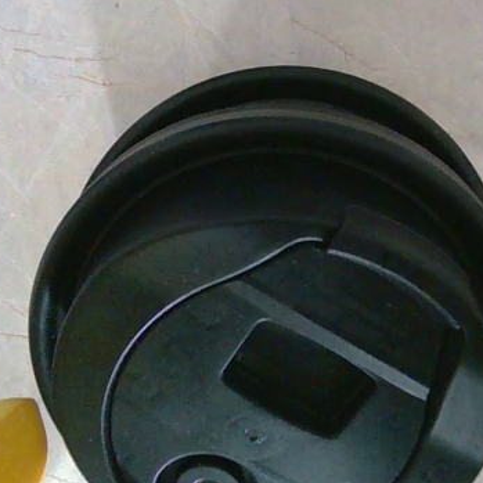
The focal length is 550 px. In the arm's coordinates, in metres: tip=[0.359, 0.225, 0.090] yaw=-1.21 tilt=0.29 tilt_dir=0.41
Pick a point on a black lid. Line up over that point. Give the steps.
Black lid: at (281, 310)
Spot straight below the gripper: (269, 427)
Error right in the image ~ 0.002 m
Error up in the image ~ 0.025 m
Image right, in the arm's axes = (cos(yaw), sin(yaw)) = (cos(-1.21), sin(-1.21)) = (0.353, -0.936)
Image up, in the arm's axes = (-sin(yaw), cos(yaw)) = (0.936, 0.353)
Move = error right * image right + error up * image up = 0.002 * (0.353, -0.936) + 0.025 * (0.936, 0.353) = (0.024, 0.007) m
Goal = tip + move = (0.359, 0.225) + (0.024, 0.007) = (0.383, 0.232) m
Distance to move = sqrt(0.024**2 + 0.007**2) = 0.025 m
Lined up already (within 0.02 m)? 0.025 >= 0.02, so no
